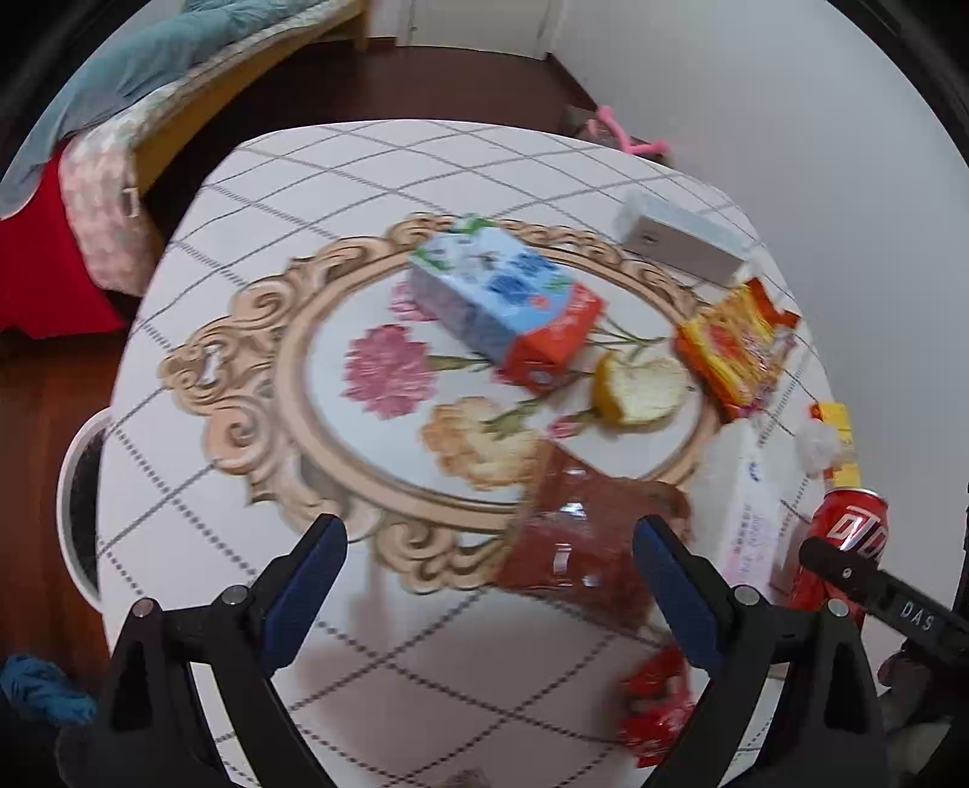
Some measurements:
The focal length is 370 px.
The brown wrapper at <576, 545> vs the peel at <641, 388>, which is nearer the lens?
The brown wrapper.
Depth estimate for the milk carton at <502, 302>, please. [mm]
156 millimetres.
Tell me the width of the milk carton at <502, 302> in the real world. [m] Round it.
0.06 metres.
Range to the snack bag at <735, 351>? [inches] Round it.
8 inches.
